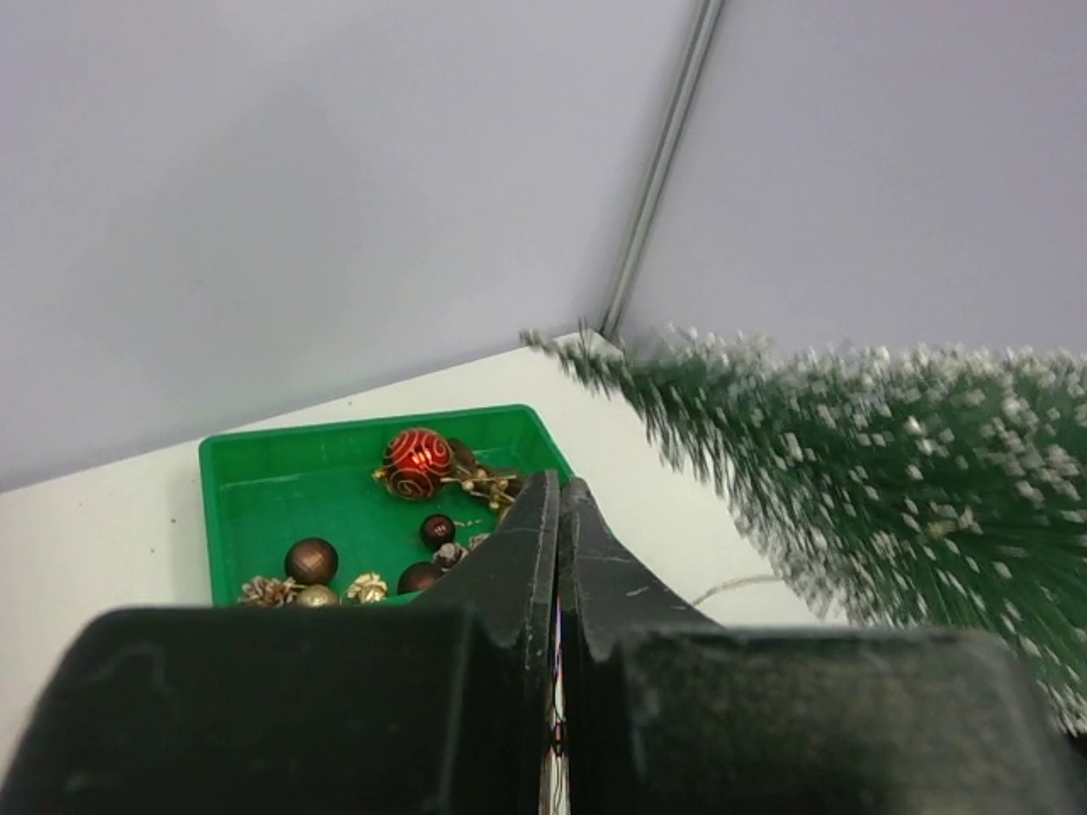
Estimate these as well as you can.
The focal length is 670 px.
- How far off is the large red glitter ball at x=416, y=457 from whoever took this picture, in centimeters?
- Roughly 70.4 centimeters from the viewpoint.
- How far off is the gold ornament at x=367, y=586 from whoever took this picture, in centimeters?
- Roughly 61.7 centimeters from the viewpoint.
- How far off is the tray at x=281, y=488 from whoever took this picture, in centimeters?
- Roughly 70.7 centimeters from the viewpoint.
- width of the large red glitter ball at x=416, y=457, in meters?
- Something like 0.071 meters.
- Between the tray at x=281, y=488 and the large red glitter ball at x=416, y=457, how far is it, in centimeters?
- Estimated: 15.0 centimeters.
